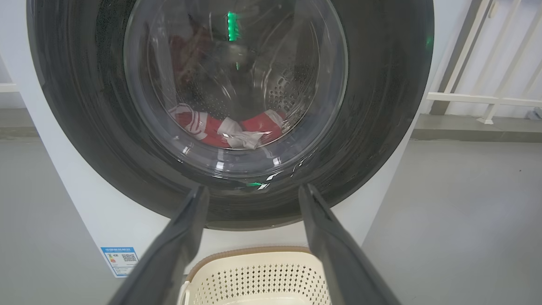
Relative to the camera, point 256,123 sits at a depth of forty-nine centimetres.
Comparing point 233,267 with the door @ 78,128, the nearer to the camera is the door @ 78,128.
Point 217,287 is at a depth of forty-eight centimetres.
